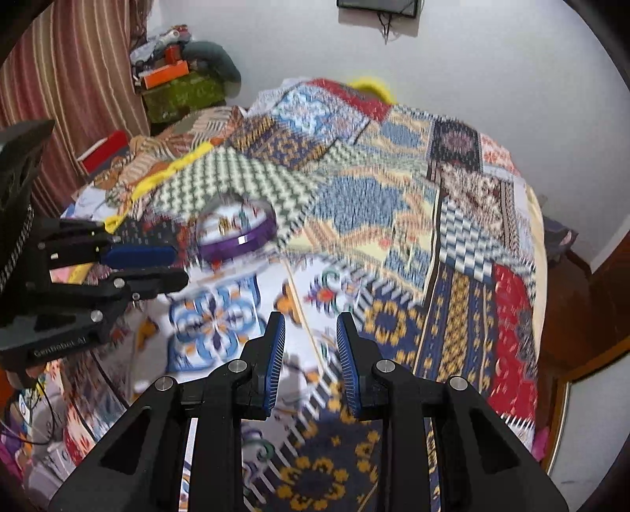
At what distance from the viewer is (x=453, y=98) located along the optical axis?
0.881m

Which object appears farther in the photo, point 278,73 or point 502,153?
point 278,73

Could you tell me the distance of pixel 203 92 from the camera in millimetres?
1225

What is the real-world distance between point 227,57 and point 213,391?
1.747m

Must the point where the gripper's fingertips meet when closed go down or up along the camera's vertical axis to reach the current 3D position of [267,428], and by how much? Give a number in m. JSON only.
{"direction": "down", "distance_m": 0.074}

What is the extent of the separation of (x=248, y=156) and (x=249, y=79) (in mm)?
1358

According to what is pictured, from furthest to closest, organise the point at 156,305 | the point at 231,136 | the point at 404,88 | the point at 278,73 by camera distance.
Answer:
the point at 278,73 → the point at 404,88 → the point at 231,136 → the point at 156,305

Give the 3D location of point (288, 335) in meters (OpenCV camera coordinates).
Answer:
(-0.015, 0.058, 0.184)

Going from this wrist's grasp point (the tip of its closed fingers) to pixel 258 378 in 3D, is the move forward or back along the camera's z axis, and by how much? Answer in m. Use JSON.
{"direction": "back", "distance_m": 0.057}

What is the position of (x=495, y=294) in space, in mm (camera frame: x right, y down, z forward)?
(230, 42, 229)

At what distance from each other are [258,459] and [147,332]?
0.139 meters

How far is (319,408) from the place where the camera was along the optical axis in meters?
0.144

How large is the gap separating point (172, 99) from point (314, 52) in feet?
2.962

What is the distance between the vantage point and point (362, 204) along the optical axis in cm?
31.7

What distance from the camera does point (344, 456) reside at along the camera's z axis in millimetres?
117

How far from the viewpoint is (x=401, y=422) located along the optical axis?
0.053 metres

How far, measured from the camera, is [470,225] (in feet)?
1.036

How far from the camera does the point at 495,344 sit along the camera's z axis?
184 millimetres

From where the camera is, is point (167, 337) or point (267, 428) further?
point (167, 337)

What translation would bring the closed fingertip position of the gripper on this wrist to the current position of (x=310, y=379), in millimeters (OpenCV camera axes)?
(2, 49, 30)

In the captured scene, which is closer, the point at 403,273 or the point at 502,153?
the point at 403,273

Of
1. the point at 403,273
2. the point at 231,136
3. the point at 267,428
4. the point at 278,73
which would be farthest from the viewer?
the point at 278,73

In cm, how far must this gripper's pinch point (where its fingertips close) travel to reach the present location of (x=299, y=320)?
6.6

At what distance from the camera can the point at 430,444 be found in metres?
0.122

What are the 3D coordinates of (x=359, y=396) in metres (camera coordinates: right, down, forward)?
(0.017, 0.045, 0.071)

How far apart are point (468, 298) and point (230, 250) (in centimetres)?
27.5

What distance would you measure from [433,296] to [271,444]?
7.97 inches
